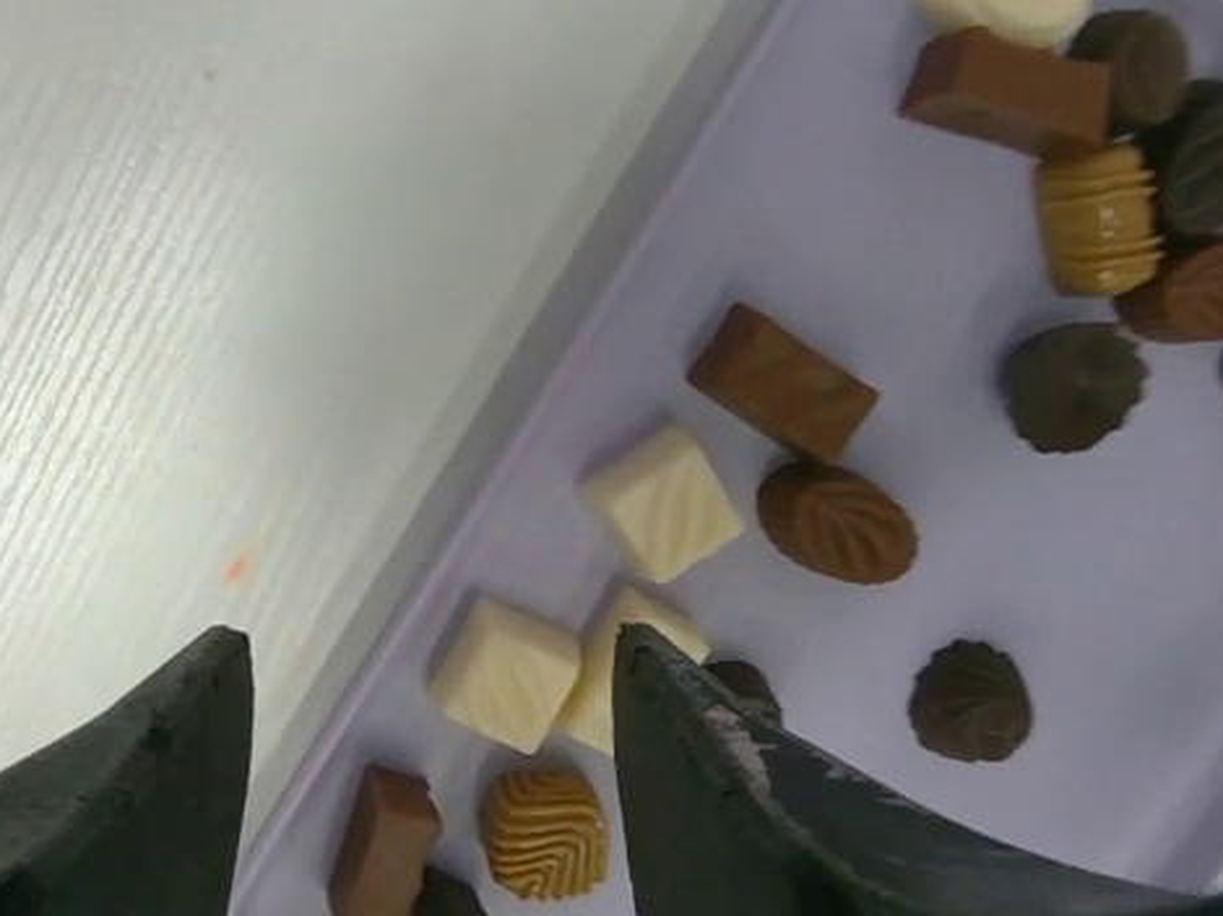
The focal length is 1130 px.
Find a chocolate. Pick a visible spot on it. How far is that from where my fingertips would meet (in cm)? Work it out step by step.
Where the fingertips would meet: pixel (431, 644), depth ≈ 14.9 cm
Chocolate: pixel (833, 519), depth ≈ 24.3 cm
Ahead = object depth − fingertip depth = 24.3 − 14.9 = 9.4 cm
Right of the fingertips ≈ 8.6 cm
Down from the fingertips ≈ -1.5 cm
Straight-line distance = √(ahead² + right² + down²) = √(9.4² + 8.6² + (-1.5)²) = 12.8 cm
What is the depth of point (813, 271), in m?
0.243
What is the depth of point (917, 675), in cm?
27.2
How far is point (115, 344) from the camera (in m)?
0.230
